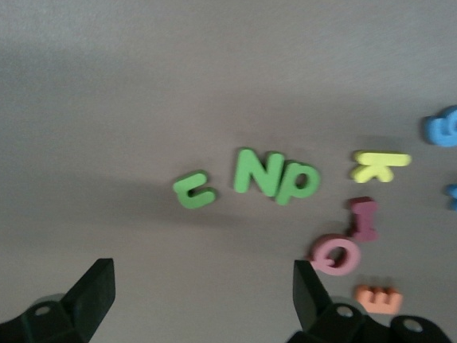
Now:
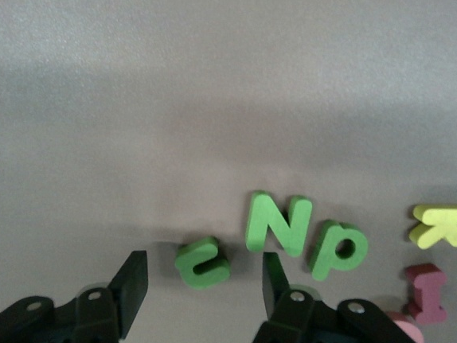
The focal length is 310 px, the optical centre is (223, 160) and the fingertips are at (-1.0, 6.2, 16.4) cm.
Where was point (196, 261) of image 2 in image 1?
[189, 186]
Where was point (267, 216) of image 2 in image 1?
[251, 166]
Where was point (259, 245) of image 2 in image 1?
[244, 188]
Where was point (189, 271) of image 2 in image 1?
[184, 194]
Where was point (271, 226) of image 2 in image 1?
[253, 174]
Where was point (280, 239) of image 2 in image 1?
[260, 183]
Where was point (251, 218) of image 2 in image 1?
[238, 168]
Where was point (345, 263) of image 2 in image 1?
[302, 192]
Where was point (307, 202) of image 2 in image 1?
[280, 155]
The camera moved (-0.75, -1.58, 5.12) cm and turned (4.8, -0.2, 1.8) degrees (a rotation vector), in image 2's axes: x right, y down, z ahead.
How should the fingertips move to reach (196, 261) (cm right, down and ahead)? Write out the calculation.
In image 1: (189, 186)
Lens distortion: small
Without the rotation = (189, 186) rotated by (-4.8, 0.2, -1.8) degrees = (191, 213)
Shift in y = 213 − 261 = -48 px
Pixels from centre = 213 − 160 = 53 px
Depth = (focal length × move down − pixels from centre × move ahead) / shift = (310 × (-1.58) − 53 × 5.12) / (-48) = (-489.8 − 271.36) / (-48) = -761.16 / (-48) = 15.9 cm
Right of the camera = (x − centre x) × depth / focal length = (196 − 223) × 15.9 / 310 = -1.4 cm
Down from the camera = (y − centre y) × depth / focal length = (261 − 160) × 15.9 / 310 = 5.2 cm
From the fingertips = (right, down, depth) − fingertips = (-1.4, 5.2, 15.9) − (-1.0, 6.2, 16.4) = (-0.4, -1.0, -0.5) cm
Would the fingertips close on that exact spot? maybe
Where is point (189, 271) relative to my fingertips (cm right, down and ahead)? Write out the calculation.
In image 1: (184, 194)
Lens distortion: small
Without the rotation = (184, 194) rotated by (-4.8, 0.2, -1.8) degrees = (186, 222)
Shift in y = 222 − 271 = -49 px
Pixels from centre = 222 − 160 = 62 px
Depth = (focal length × move down − pixels from centre × move ahead) / shift = (310 × (-1.58) − 62 × 5.12) / (-49) = (-489.8 − 317.44) / (-49) = -807.24 / (-49) = 16.5 cm
Right of the camera = (x − centre x) × depth / focal length = (189 − 223) × 16.5 / 310 = -1.8 cm
Down from the camera = (y − centre y) × depth / focal length = (271 − 160) × 16.5 / 310 = 5.9 cm
From the fingertips = (right, down, depth) − fingertips = (-1.8, 5.9, 16.5) − (-1.0, 6.2, 16.4) = (-0.8, -0.3, 0.1) cm
Would the fingertips close on that exact spot? yes
